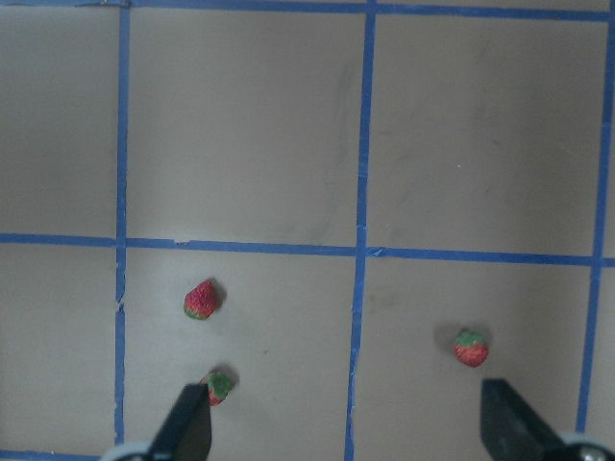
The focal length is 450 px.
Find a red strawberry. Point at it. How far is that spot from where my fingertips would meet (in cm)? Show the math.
Where the fingertips would meet: pixel (342, 392), depth ≈ 16.0 cm
Red strawberry: pixel (199, 303), depth ≈ 43.4 cm
Ahead = object depth - fingertip depth = 43.4 - 16.0 = 27.4 cm
Right of the fingertips ≈ -11.9 cm
Down from the fingertips ≈ 1.1 cm
Distance = sqrt(ahead^2 + right^2 + down^2) = sqrt(27.4^2 + (-11.9)^2 + 1.1^2) = 29.9 cm
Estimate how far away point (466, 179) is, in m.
0.442
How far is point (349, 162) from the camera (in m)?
0.443
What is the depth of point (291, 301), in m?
0.457
